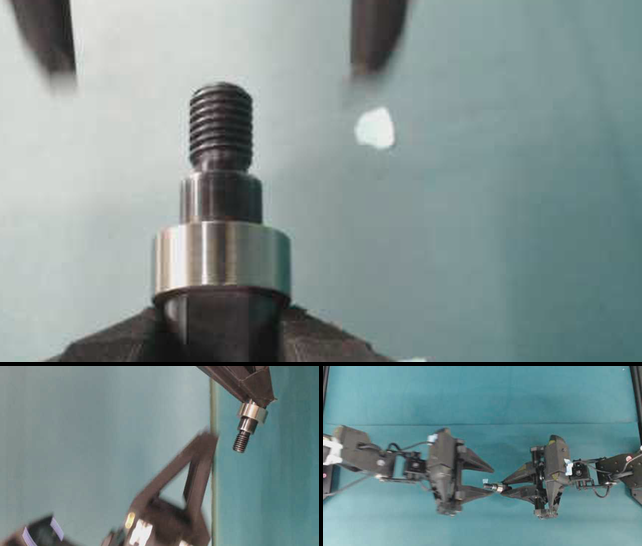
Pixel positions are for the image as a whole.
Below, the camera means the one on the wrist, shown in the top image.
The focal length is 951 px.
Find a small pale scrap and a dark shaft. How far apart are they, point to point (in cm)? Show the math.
Small pale scrap: pixel (374, 128), depth: about 28.4 cm
Dark shaft: pixel (220, 176), depth: about 15.9 cm
Offset in the image plane: about 5.3 cm
Depth offset = 28.4 - 15.9 = 12.5 cm
Distance = sqrt(offset in the image plane^2 + depth offset^2) = sqrt(5.3^2 + 12.5^2) = 13.6 cm
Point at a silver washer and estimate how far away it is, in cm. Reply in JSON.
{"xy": [220, 258], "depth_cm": 15.4}
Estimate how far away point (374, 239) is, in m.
0.263
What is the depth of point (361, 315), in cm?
25.1
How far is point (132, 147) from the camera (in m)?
0.295
